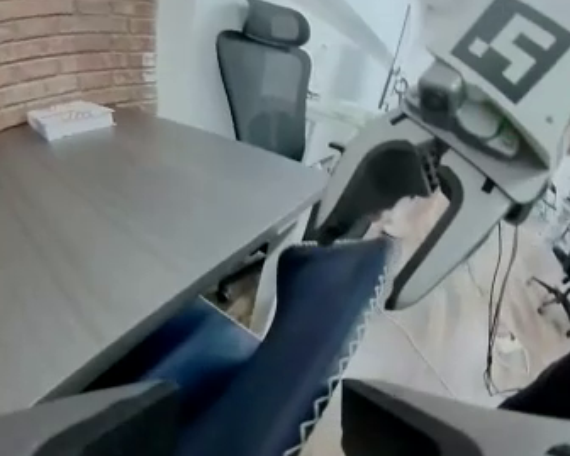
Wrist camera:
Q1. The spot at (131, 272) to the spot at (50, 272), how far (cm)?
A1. 8 centimeters

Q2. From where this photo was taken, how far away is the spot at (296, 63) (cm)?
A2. 99 centimeters

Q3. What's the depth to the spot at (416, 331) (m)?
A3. 1.17 meters

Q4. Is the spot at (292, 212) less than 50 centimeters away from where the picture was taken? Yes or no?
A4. Yes

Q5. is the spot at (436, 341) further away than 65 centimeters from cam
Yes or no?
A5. Yes

